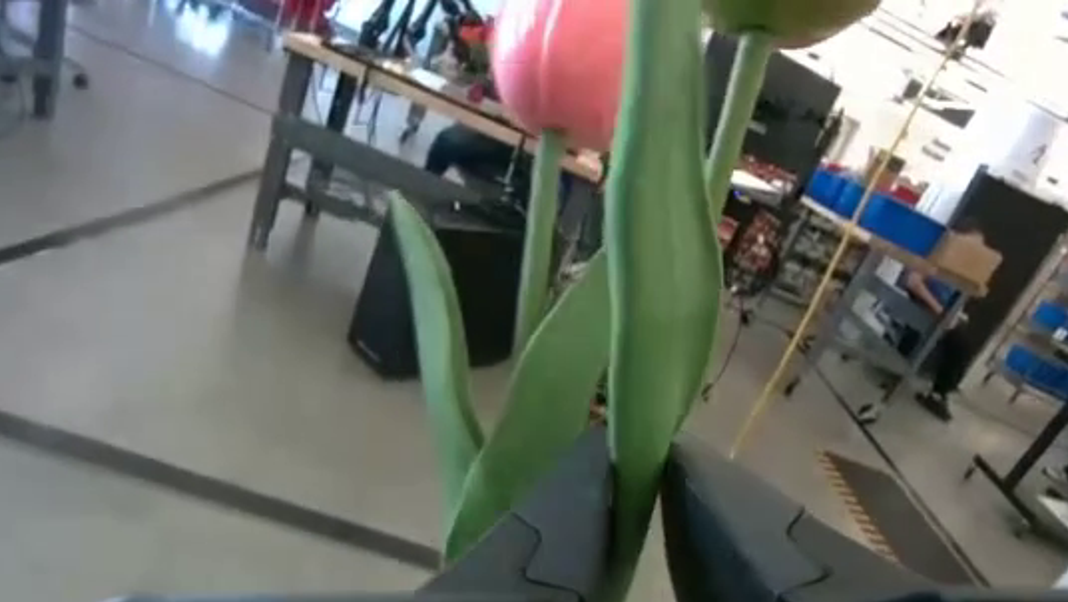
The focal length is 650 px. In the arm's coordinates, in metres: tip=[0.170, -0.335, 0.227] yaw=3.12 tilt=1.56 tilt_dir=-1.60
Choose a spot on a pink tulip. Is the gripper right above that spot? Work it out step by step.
Pink tulip: pixel (654, 300)
Where the gripper would land: (648, 462)
Gap right in the image ≈ -0.013 m
Gap up in the image ≈ -0.005 m (as if seen from straight overhead; perspective puts the point's pixel above the landing spot)
Image right, in the arm's axes = (cos(yaw), sin(yaw)) = (cos(3.12), sin(3.12)) = (-1.000, 0.022)
Image up, in the arm's axes = (-sin(yaw), cos(yaw)) = (-0.022, -1.000)
Move = gap right · image right + gap up · image up = -0.013 · (-1.000, 0.022) + (-0.005) · (-0.022, -1.000) = (0.013, 0.005) m
Target = tip + move = (0.170, -0.335) + (0.013, 0.005) = (0.183, -0.330) m
Length of the move = √(0.013² + 0.005²) = 0.014 m
Lined up (within 0.02 m)? 0.014 < 0.02, so yes
